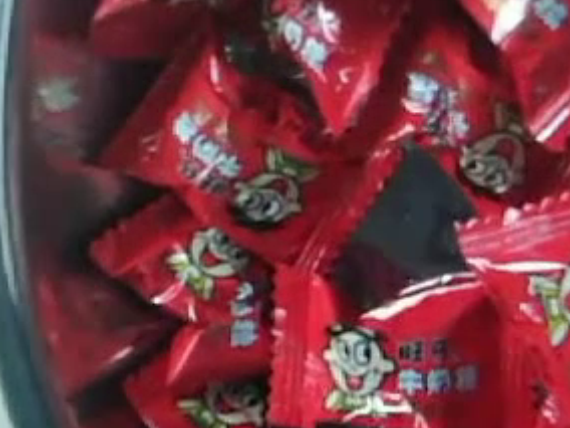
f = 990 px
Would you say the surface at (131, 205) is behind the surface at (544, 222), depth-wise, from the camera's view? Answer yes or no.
yes
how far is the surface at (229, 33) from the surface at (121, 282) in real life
roughly 2 in
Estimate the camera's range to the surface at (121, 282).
roughly 7 in
